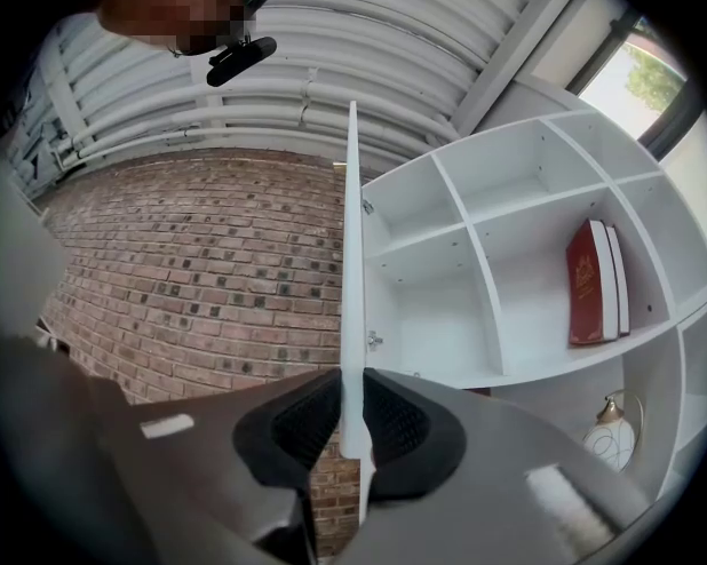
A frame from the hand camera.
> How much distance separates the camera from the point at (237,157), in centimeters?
85.3
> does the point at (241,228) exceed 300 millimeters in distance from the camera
Yes.
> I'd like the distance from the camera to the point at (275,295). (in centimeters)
61.8
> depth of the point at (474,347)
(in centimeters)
43.0
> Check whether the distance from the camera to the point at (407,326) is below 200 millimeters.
No.
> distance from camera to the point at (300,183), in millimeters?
881
